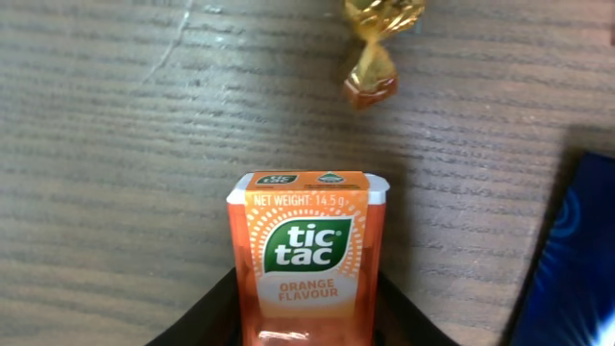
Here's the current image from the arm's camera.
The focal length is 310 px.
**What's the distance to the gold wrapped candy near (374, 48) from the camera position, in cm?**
~7.0 centimetres.

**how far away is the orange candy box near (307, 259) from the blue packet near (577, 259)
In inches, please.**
~2.7 inches.

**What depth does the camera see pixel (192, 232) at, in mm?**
~90 millimetres.

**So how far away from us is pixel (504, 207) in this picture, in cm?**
~8.6 centimetres.

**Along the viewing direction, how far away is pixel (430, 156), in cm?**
~8.3 centimetres.

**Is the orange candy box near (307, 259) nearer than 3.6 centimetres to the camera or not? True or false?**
False.

